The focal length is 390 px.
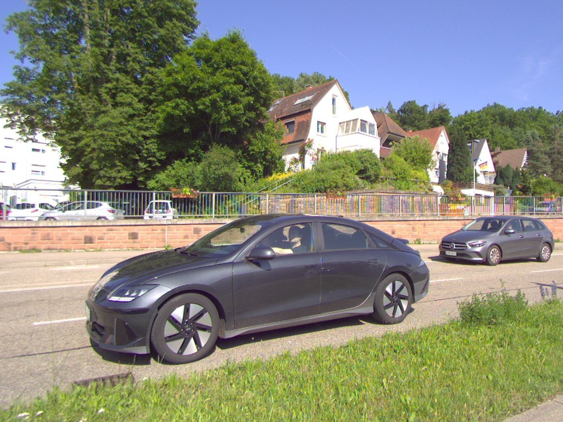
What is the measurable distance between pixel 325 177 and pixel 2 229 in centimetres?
1720

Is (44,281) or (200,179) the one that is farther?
(200,179)

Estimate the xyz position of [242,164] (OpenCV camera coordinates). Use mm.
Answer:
(-2897, -3375, 29709)

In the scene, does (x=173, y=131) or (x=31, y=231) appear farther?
(x=173, y=131)

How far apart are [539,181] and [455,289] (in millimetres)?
66471

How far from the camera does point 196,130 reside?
2920 cm

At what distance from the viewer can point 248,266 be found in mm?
4329

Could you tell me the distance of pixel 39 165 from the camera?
164 ft

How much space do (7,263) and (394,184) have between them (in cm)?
2436

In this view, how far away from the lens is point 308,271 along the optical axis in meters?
4.58

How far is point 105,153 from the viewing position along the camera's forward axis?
2649 cm

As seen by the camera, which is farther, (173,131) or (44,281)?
(173,131)

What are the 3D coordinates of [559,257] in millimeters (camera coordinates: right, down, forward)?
(9942, 1601, 13870)

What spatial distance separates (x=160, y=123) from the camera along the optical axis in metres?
27.0

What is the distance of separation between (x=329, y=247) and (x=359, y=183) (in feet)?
71.9

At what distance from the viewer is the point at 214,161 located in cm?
2408

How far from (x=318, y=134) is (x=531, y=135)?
181 feet

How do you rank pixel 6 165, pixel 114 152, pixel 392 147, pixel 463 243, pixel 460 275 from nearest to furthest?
pixel 460 275 < pixel 463 243 < pixel 114 152 < pixel 392 147 < pixel 6 165

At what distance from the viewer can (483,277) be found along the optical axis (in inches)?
369

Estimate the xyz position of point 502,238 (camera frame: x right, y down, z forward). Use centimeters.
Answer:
(716, 85, 1263)

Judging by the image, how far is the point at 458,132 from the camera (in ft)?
196

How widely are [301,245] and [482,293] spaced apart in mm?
4405

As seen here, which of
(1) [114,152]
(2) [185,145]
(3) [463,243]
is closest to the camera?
(3) [463,243]
